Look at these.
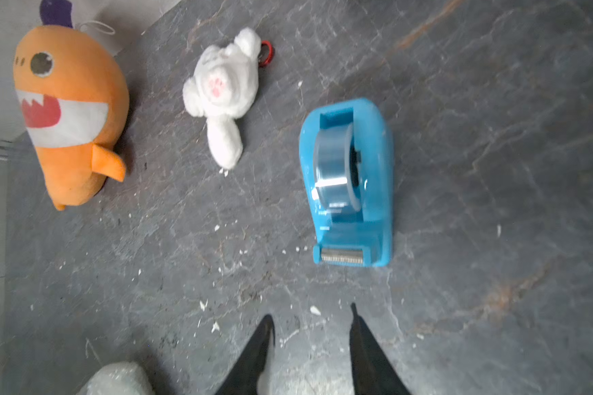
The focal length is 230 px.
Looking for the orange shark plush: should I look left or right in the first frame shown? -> left
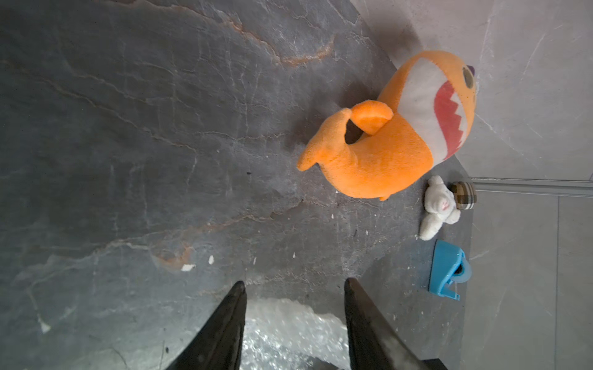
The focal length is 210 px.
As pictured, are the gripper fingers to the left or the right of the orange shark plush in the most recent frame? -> left
